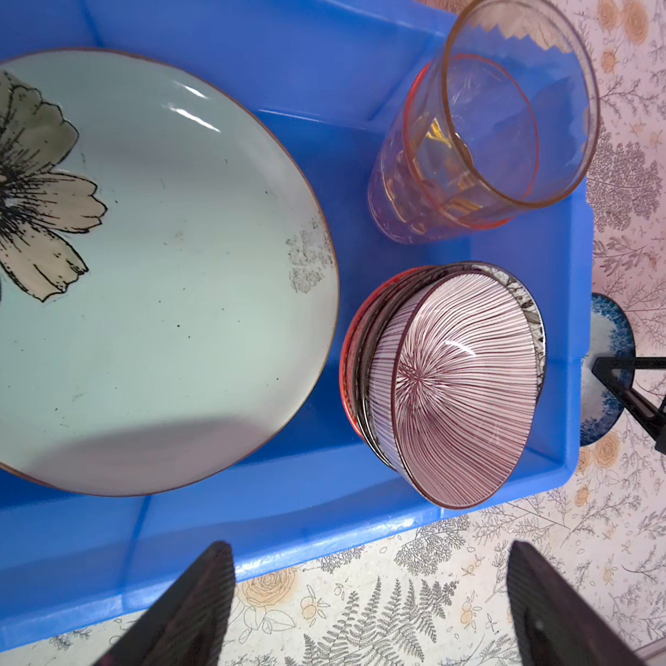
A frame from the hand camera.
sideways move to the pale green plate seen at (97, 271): left by 138 millimetres
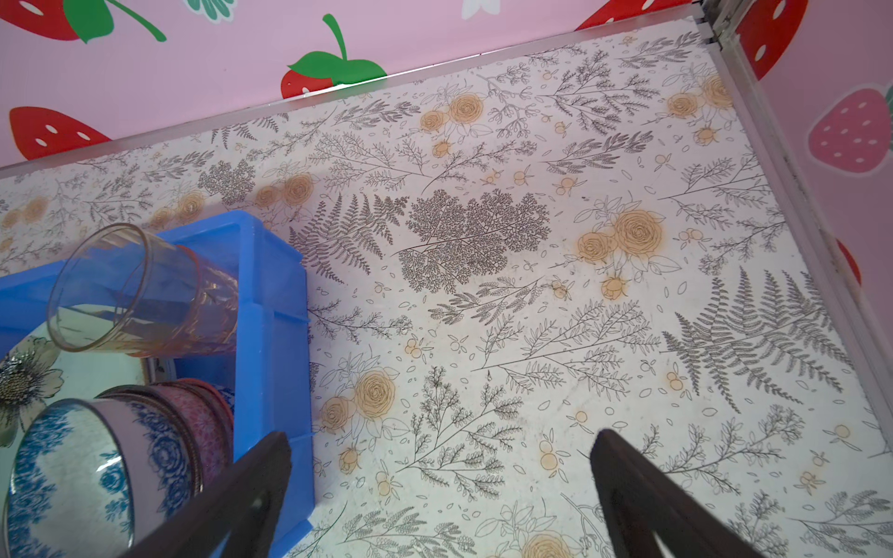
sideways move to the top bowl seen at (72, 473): left by 197 millimetres
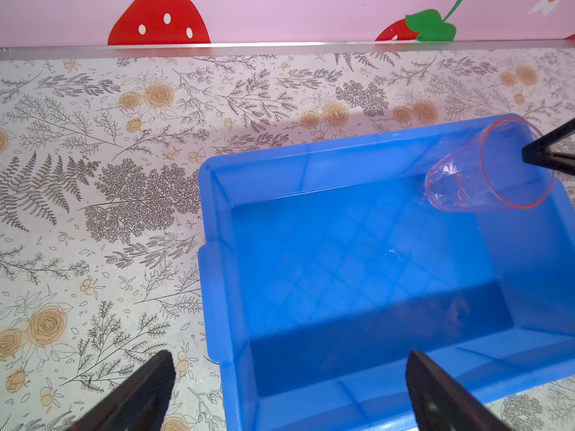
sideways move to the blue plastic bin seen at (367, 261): right by 101 millimetres
